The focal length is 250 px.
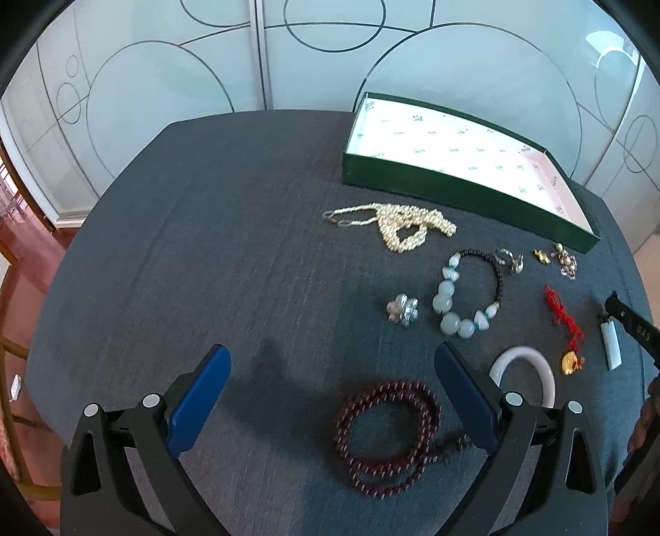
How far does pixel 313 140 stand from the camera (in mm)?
279

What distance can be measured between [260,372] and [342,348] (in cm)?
5.3

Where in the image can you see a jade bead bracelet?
(466,297)

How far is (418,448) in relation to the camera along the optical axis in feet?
0.354

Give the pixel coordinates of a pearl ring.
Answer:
(508, 257)

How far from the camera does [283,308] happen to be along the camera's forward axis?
16.5 centimetres

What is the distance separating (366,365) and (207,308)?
0.115 metres

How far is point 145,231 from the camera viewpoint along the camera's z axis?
0.202m

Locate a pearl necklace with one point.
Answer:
[396, 225]

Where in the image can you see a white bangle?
(532,371)

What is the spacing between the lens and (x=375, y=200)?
22.1 cm

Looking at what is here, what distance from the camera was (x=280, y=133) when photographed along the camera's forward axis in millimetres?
291

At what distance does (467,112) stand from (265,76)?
35.1 cm

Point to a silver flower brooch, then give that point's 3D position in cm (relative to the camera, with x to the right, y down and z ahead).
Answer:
[403,310], at (4.6, 2.2, 15.6)

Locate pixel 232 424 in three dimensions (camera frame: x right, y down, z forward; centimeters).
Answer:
(-6.0, 8.9, 12.3)

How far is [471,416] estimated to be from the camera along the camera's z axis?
7.0 cm

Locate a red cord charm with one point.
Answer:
(566, 319)

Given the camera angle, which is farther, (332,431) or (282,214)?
(282,214)

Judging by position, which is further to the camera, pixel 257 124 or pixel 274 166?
pixel 257 124

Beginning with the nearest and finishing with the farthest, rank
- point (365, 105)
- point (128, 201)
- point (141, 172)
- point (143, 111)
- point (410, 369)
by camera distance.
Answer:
point (410, 369) < point (128, 201) < point (141, 172) < point (365, 105) < point (143, 111)

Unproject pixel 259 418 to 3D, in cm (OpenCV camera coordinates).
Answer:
(-4.2, 8.4, 12.6)

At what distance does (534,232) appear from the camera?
0.210 metres
